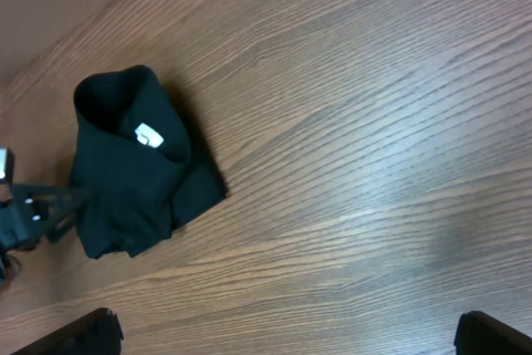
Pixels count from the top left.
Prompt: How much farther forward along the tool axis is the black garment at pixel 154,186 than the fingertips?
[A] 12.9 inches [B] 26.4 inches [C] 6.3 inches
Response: A

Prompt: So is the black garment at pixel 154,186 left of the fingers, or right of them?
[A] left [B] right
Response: A

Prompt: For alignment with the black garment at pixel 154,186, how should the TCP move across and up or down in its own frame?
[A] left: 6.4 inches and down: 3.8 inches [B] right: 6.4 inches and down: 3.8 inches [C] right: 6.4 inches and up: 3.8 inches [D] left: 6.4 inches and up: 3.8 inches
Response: A

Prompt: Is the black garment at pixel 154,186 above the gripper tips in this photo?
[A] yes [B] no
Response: A

